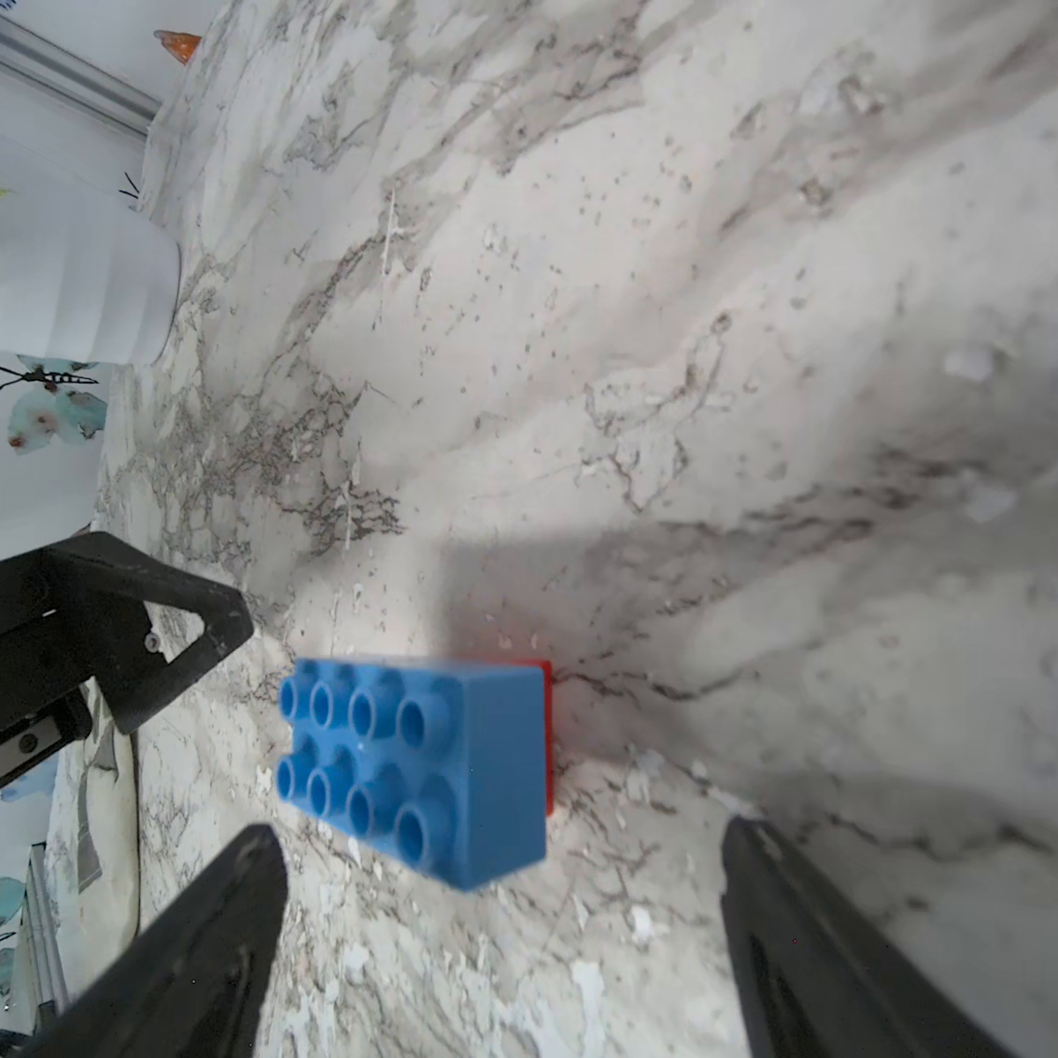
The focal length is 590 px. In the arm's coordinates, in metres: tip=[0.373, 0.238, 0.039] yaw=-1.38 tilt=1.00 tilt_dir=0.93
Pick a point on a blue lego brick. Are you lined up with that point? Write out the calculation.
Blue lego brick: at (426, 761)
Where the gripper would land, going straight down: (615, 825)
Gap right in the image ≈ -0.016 m
Gap up in the image ≈ 0.012 m
Image right, in the arm's axes = (cos(yaw), sin(yaw)) = (cos(-1.38), sin(-1.38)) = (0.190, -0.982)
Image up, in the arm's axes = (-sin(yaw), cos(yaw)) = (0.982, 0.190)
Move = gap right · image right + gap up · image up = -0.016 · (0.190, -0.982) + 0.012 · (0.982, 0.190) = (0.009, 0.018) m
Target = tip + move = (0.373, 0.238) + (0.009, 0.018) = (0.382, 0.256) m
Distance to move = √(0.009² + 0.018²) = 0.02012 m
Lined up (within 0.02 m)? 0.02012 ≥ 0.02, so no
